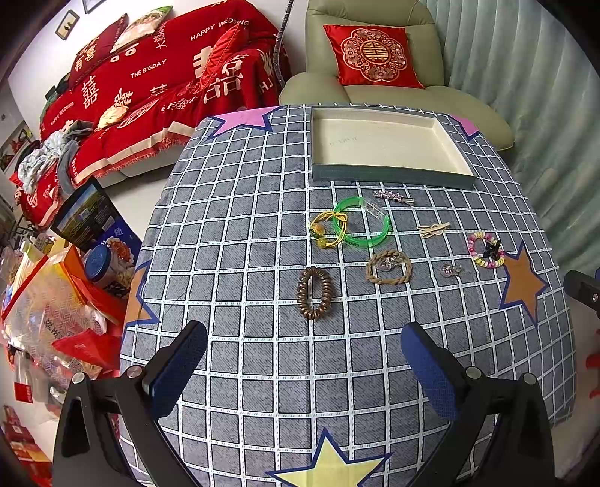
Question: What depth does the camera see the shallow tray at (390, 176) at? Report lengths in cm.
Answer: roughly 32.0 centimeters

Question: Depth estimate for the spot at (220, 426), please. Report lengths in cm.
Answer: roughly 19.0 centimeters

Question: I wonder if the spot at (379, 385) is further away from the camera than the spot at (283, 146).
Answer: no

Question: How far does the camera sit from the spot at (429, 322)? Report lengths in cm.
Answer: roughly 23.1 centimeters

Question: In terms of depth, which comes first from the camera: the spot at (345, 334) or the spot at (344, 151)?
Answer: the spot at (345, 334)

